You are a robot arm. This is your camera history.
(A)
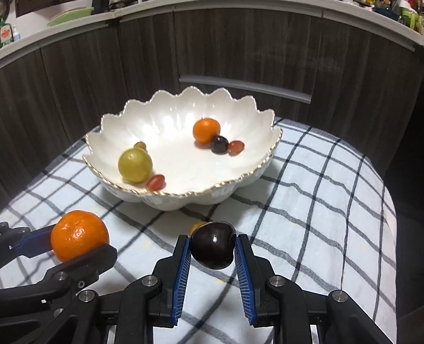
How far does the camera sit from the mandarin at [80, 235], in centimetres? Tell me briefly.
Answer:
Close to 11.2 cm.
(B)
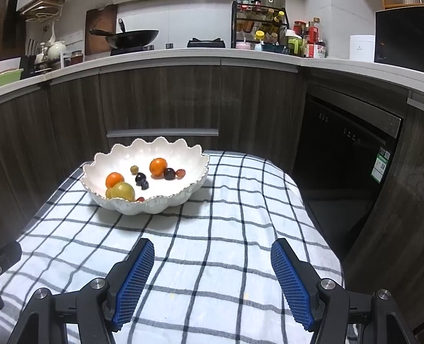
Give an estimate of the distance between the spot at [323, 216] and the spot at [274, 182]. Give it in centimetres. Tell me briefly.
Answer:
Close to 40.1 cm.
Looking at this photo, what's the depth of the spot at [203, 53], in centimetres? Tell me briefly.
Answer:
Estimated at 81.6 cm.
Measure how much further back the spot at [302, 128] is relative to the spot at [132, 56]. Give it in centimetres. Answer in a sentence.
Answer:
That's about 13.0 cm.
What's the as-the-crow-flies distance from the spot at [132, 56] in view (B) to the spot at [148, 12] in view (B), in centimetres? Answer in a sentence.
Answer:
I'd say 70.0 cm.
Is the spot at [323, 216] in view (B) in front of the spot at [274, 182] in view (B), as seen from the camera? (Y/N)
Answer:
N
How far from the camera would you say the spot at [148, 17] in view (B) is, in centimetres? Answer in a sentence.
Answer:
The depth is 116.6 cm.
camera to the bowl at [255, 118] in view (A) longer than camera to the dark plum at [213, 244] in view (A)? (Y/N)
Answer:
Y
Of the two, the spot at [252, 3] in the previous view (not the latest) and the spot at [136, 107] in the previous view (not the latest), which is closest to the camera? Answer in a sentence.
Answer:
That's the spot at [136, 107] in the previous view (not the latest).
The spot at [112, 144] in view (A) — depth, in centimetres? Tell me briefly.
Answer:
Roughly 32.1 cm.
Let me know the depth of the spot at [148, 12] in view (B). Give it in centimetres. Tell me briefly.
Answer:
Close to 114.6 cm.
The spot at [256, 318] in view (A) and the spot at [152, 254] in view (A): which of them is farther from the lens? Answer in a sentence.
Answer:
The spot at [152, 254] in view (A) is farther.
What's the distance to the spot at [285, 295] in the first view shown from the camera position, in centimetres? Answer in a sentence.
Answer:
The spot at [285, 295] in the first view shown sits about 6.7 cm away.
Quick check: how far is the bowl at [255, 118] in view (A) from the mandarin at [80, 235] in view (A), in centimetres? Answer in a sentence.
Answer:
My estimate is 30.4 cm.
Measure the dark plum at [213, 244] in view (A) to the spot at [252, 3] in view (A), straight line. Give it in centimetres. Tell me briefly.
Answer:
Just about 80.8 cm.
